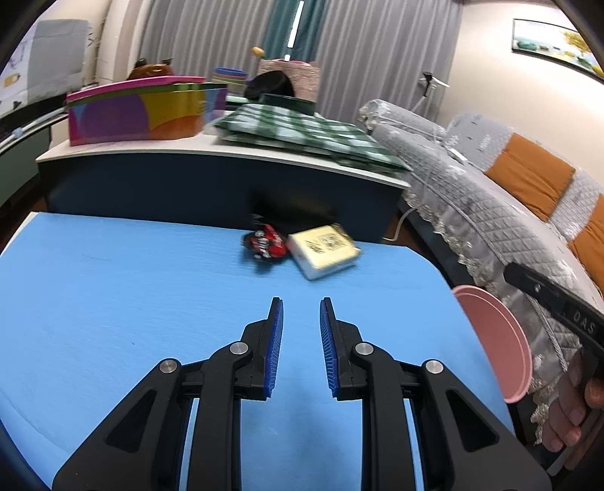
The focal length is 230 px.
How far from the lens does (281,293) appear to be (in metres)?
0.228

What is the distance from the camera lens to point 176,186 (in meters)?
0.243

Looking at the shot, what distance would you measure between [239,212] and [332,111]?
1.974 meters

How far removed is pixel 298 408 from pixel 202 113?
0.366 metres

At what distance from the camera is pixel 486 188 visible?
1.986ft

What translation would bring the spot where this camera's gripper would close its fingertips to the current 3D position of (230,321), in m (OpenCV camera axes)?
(-0.062, 0.031, 0.059)

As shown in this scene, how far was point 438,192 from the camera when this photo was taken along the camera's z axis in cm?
83.4

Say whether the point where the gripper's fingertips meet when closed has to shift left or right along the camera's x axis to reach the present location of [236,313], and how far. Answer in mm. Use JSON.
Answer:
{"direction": "left", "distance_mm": 59}

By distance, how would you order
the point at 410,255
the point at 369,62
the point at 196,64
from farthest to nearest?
the point at 369,62 > the point at 196,64 > the point at 410,255

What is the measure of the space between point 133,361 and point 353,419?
0.180 m

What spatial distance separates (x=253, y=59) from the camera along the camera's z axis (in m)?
1.433

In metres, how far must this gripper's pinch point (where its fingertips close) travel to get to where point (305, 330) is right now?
0.082

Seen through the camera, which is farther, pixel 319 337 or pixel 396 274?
pixel 396 274

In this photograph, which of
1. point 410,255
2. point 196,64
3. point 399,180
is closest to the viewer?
point 399,180

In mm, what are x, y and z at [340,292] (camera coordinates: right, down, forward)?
(41, 49, 247)

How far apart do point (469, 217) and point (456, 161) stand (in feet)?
1.637

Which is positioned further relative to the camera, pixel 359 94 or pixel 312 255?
pixel 359 94

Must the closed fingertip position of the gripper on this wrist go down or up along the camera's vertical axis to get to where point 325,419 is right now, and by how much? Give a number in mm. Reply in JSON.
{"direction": "down", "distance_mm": 95}

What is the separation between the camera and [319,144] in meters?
0.258

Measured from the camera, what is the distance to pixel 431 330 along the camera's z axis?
0.741 feet

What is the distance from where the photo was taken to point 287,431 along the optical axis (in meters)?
0.127

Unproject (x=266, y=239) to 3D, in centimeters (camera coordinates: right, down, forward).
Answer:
(-3.8, -0.7, 24.7)

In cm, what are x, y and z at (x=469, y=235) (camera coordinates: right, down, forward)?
(58.4, -4.0, 66.2)

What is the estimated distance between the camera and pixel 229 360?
67 millimetres

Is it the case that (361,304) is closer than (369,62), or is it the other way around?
(361,304)

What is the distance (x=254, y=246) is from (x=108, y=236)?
198 mm

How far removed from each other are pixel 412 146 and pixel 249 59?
4.902 ft
